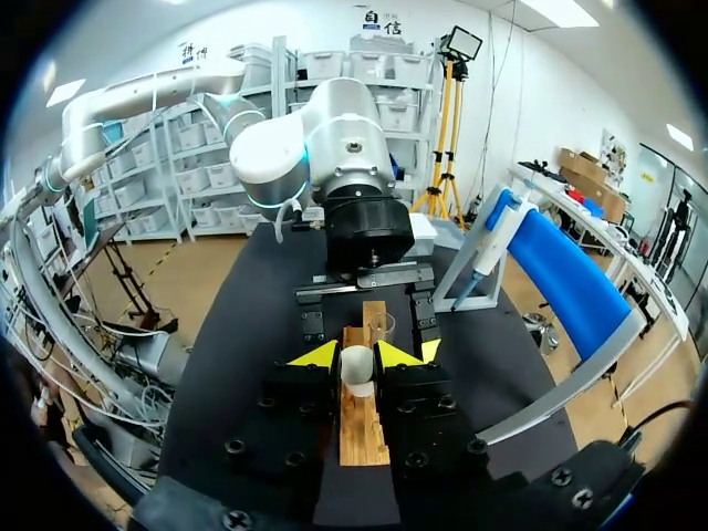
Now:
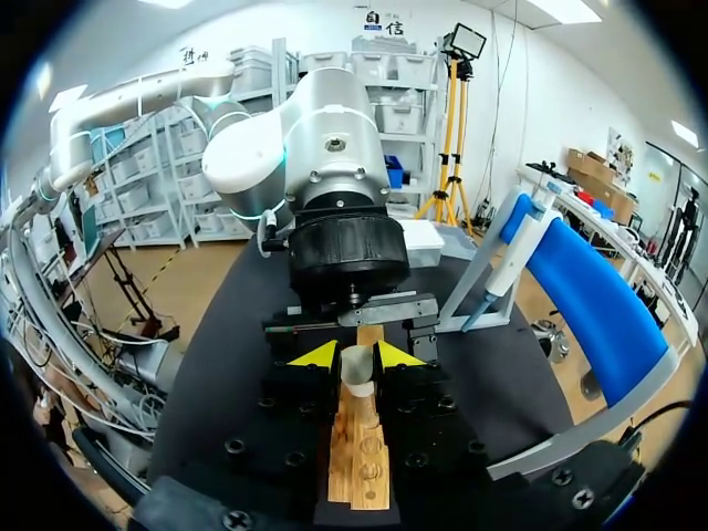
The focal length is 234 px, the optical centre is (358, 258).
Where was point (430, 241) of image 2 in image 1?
[425, 232]
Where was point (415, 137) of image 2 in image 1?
[410, 135]
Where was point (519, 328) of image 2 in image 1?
[506, 310]
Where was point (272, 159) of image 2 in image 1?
[295, 156]
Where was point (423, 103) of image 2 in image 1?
[418, 102]
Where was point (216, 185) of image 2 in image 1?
[243, 176]
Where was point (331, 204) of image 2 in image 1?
[351, 193]
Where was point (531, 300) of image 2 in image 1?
[521, 293]
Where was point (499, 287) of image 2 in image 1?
[484, 266]
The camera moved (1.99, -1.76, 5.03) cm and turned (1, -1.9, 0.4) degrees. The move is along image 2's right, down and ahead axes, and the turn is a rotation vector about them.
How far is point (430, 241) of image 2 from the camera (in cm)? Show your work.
Match in image 1: (425, 232)
Lens distortion: small
With the camera's turn undone = (425, 232) rotated by (-1, 1.9, -0.4) degrees = (433, 235)
Shift in y = 235 − 241 = -6 px, too small to triangulate
Depth ≈ 53.1 cm
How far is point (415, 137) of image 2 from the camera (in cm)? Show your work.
Match in image 1: (410, 135)
Lens distortion: too large to triangulate
Depth ≈ 150.8 cm
